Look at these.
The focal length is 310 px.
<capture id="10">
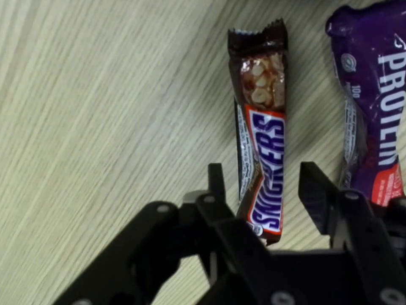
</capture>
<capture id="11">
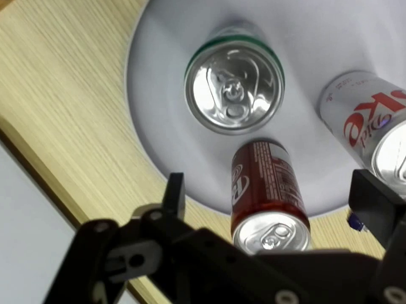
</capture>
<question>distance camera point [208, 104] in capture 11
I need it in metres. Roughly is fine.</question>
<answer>0.18 metres</answer>
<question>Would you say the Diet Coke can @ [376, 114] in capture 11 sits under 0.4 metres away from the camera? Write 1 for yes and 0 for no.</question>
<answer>1</answer>
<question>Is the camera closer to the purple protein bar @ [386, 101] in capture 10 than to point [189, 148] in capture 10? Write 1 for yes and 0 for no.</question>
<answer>1</answer>
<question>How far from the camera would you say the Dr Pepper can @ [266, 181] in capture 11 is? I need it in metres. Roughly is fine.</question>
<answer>0.23 metres</answer>
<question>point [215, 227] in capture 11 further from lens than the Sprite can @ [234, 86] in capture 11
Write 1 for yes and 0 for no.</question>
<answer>1</answer>
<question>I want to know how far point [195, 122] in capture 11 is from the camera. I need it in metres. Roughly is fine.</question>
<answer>0.29 metres</answer>
